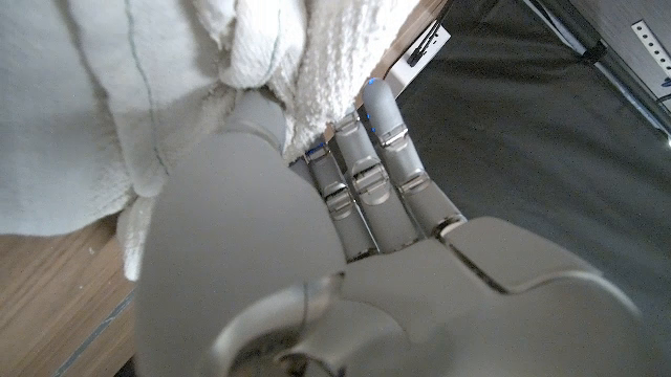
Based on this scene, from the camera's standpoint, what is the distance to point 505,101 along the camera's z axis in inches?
20.81

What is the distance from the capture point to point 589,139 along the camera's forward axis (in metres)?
0.489

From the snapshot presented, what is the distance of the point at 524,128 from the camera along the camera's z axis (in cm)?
51.8

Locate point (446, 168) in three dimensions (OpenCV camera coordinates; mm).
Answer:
(270, -57, 545)

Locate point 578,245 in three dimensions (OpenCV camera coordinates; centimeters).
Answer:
(51.5, 9.7, 48.5)

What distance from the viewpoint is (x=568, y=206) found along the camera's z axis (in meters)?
0.492

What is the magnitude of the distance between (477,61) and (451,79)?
6.3cm

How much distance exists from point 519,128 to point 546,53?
0.501 feet

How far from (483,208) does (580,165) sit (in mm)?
206

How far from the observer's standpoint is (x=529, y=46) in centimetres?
51.4

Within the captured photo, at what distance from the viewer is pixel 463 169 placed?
1.760 feet

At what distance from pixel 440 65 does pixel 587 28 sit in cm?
27.4

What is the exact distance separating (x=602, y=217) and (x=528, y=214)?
0.135 m

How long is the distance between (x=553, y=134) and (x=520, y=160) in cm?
8.1

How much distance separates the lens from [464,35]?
21.55 inches

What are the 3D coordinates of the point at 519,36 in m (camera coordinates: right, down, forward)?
(0.420, -0.324, 0.518)

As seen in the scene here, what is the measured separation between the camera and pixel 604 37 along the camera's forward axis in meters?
0.467

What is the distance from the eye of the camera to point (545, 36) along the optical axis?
504mm
